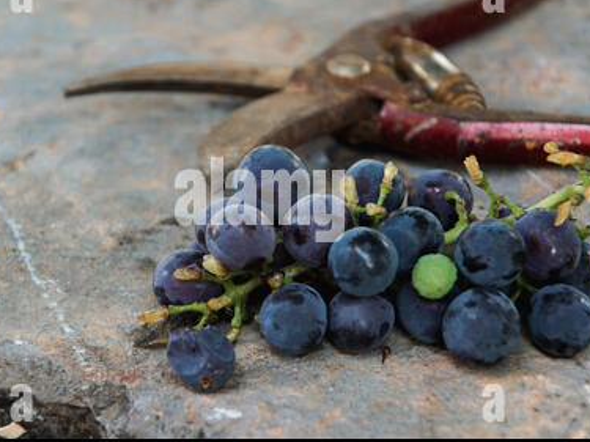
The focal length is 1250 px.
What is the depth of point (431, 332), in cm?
28.6
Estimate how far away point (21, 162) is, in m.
0.370
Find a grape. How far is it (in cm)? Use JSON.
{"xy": [269, 184], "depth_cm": 29.7}
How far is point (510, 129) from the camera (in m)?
0.342
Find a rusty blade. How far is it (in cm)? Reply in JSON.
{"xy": [189, 79], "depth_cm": 38.3}
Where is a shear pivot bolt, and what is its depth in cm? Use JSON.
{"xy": [348, 66], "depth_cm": 36.9}
